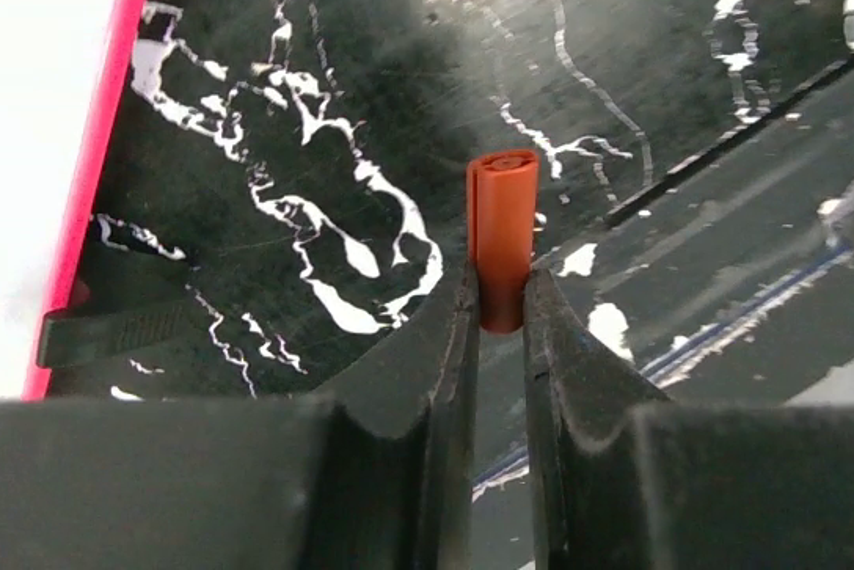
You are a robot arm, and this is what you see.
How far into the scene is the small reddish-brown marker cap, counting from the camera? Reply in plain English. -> Roughly 12.3 centimetres.
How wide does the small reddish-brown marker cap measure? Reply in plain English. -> I'd put it at 1.2 centimetres.
